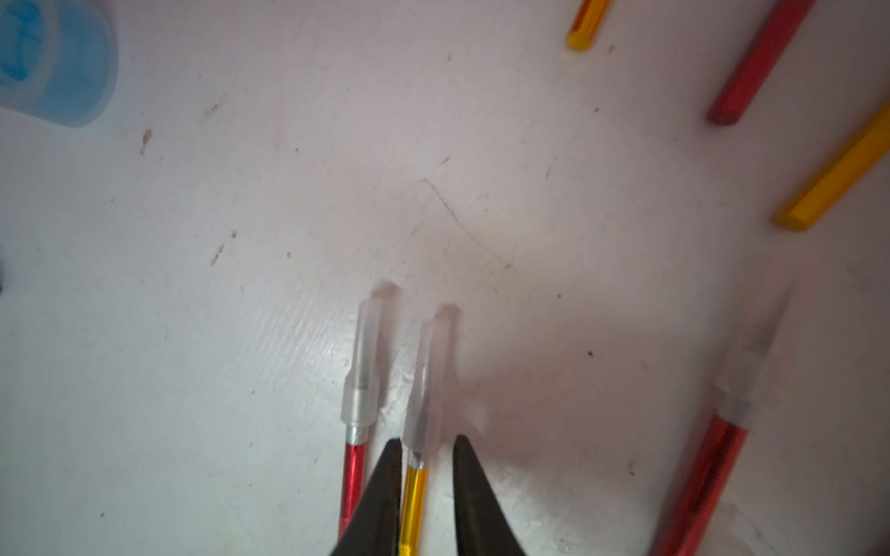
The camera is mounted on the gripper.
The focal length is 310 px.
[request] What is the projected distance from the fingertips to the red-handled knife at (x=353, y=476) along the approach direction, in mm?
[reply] 9mm.
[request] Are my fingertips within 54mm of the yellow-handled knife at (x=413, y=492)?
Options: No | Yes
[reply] Yes
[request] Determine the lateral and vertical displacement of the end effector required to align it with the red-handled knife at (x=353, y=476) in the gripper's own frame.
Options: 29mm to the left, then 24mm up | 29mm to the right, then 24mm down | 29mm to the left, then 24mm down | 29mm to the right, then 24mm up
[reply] 29mm to the left, then 24mm down
